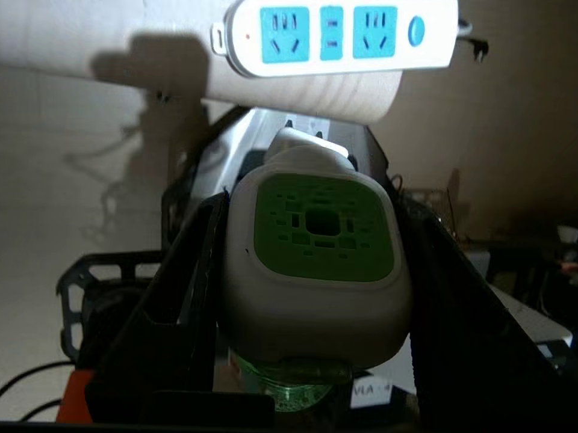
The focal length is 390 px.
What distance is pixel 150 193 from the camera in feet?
3.495

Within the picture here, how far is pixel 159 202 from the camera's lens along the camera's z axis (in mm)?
1080

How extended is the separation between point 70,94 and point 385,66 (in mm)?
890

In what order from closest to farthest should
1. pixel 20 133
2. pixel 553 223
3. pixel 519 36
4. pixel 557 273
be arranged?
pixel 557 273 → pixel 20 133 → pixel 519 36 → pixel 553 223

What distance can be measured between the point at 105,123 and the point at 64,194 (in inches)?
8.74

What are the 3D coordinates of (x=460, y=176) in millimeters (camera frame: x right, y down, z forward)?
(546, -127, 1263)

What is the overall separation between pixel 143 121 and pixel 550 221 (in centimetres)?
142.0

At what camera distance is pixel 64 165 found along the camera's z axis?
98.1cm

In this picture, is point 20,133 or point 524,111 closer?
point 20,133

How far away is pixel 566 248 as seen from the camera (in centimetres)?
109.2

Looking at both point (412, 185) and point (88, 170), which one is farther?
point (412, 185)

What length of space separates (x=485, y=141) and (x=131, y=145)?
41.29 inches

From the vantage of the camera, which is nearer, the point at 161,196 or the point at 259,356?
the point at 259,356

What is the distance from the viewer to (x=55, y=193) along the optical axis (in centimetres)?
100.1

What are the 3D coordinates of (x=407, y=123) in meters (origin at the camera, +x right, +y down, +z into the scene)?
(0.339, -0.268, 1.140)

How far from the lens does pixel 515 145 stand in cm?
126.8

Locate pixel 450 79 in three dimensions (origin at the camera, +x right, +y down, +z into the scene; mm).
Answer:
(453, -386, 1115)

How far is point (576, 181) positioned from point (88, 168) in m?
1.591

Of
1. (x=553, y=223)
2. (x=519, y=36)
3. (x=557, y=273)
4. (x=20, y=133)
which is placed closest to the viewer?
(x=557, y=273)

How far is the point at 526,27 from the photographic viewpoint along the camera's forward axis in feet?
3.649

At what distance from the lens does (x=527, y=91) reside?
47.30 inches

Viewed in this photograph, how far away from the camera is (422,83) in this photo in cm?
109.8

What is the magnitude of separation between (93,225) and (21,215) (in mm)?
176
